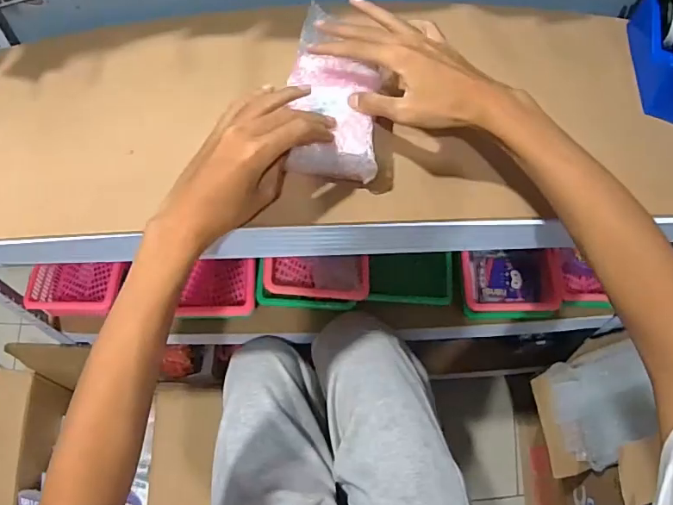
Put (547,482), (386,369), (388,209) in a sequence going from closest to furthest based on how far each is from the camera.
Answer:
(388,209), (386,369), (547,482)

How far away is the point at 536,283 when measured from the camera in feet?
2.207

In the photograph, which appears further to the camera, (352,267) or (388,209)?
(352,267)

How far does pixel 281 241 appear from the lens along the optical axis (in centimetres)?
46.5

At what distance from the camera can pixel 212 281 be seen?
0.739m

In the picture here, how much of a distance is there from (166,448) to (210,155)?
592 millimetres

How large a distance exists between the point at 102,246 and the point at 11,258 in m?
0.106

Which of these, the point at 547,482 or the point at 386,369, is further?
the point at 547,482

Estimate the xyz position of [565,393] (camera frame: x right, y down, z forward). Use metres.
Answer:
(0.384, 0.229, 0.799)

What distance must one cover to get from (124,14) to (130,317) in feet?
1.450

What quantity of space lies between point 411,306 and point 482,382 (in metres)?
0.535

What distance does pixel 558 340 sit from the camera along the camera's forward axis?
39.07 inches

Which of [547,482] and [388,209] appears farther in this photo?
[547,482]

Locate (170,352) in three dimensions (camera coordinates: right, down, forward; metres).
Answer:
(-0.293, 0.179, 0.902)

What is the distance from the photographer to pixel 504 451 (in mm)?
1073

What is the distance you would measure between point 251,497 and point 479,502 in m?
0.677

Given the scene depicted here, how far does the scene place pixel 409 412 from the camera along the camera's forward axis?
56.5 cm

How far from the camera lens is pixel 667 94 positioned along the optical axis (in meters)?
0.469

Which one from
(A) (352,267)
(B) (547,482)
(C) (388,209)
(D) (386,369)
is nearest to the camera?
(C) (388,209)

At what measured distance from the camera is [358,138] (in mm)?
437

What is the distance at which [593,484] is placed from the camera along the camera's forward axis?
0.788 metres

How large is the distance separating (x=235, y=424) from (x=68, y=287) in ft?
1.022

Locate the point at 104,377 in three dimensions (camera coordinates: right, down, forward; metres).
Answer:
(-0.156, 0.086, 0.330)
